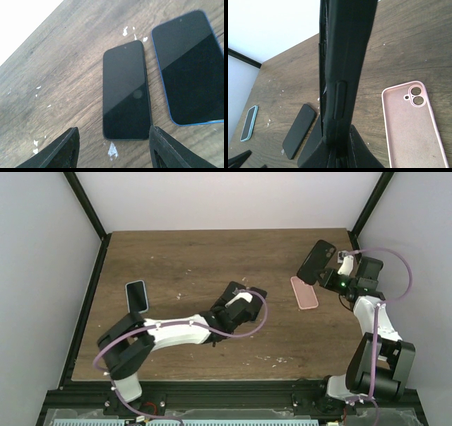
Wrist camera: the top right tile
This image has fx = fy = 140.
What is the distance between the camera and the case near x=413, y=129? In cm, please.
22.0
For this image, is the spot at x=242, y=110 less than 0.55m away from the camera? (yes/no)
no
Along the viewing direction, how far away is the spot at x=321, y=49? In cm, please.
10.7
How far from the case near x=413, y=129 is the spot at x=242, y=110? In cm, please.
92.1
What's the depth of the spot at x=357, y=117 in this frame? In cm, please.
29.5
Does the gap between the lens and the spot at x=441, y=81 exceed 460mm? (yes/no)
no
